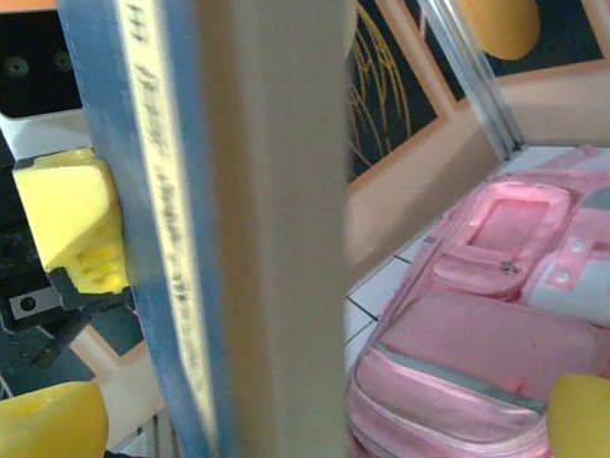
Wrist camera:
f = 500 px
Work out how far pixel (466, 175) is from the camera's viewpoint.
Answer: It's 0.896 m away.
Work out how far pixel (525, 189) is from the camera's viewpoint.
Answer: It's 0.558 m away.
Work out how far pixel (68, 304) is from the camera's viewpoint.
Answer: It's 0.174 m away.
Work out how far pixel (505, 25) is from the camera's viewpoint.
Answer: It's 0.754 m away.
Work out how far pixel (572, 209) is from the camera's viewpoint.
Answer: It's 0.502 m away.
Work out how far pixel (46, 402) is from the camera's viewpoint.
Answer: It's 0.082 m away.
